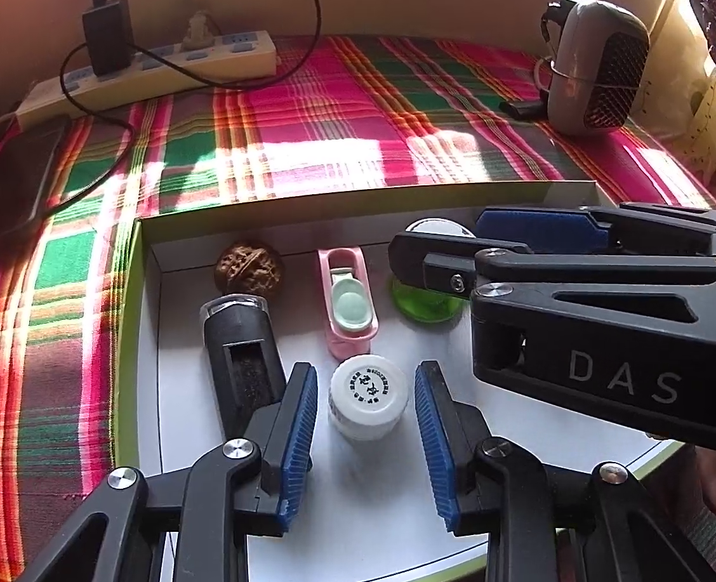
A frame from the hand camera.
Operator: For the point at (79, 327) and the point at (121, 254), which is farther from the camera?
Robot: the point at (121, 254)
Operator: Report the depth value at the point at (466, 539). Give it in mm.
Robot: 115 millimeters
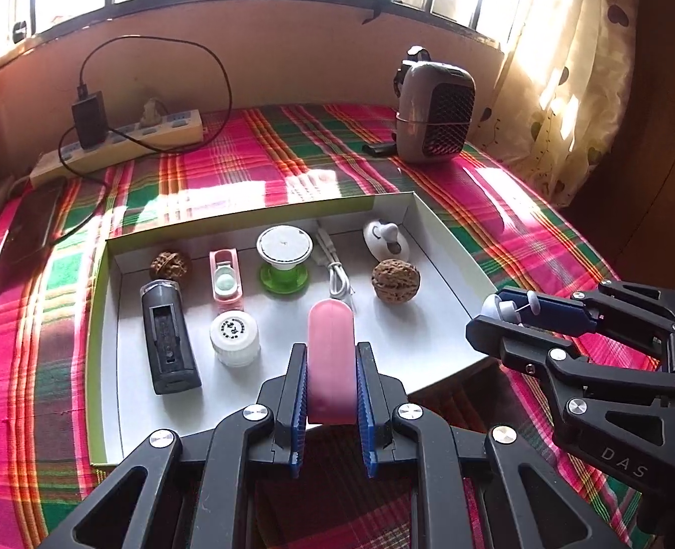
Operator: For the point at (416, 464) and the point at (326, 34), which is farther from the camera?
Robot: the point at (326, 34)
Operator: Report the depth value at the point at (274, 98). Give it in mm.
Robot: 460 millimeters
